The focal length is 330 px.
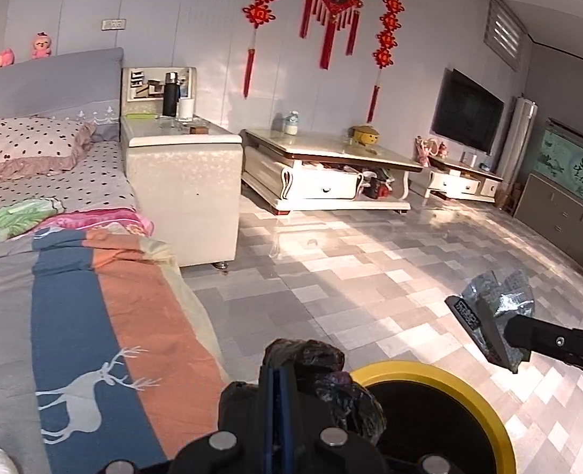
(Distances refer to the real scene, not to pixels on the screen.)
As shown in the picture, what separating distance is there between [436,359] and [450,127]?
3.274 m

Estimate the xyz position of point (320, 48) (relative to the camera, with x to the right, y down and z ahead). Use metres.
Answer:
(0.255, -1.563, 2.382)

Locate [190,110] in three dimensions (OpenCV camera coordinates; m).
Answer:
(-0.509, -0.677, 1.576)

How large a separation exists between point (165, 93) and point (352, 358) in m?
1.668

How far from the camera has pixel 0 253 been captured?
51.1cm

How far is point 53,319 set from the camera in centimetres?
38.8

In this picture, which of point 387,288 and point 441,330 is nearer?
point 441,330

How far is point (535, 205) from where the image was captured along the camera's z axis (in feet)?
12.356

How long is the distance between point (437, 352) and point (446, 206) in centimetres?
259.7

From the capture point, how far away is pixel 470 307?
0.629 feet

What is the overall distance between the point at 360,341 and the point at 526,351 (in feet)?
3.697

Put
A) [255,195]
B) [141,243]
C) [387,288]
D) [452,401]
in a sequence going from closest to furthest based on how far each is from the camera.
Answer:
[452,401] → [141,243] → [387,288] → [255,195]

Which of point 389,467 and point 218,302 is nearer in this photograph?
point 389,467

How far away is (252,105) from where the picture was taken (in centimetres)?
237.6

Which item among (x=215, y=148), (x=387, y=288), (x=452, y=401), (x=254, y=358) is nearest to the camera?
(x=452, y=401)

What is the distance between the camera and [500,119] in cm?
393.6

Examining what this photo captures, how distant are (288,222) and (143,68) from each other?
1.373 m

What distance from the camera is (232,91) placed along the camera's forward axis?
2.253 metres

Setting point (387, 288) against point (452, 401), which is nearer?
point (452, 401)

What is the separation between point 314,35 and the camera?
2.299 m

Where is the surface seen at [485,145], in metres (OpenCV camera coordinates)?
(2.778, -1.431, 4.032)

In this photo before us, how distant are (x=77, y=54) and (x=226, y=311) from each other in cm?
177.7

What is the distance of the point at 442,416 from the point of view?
1.239 feet
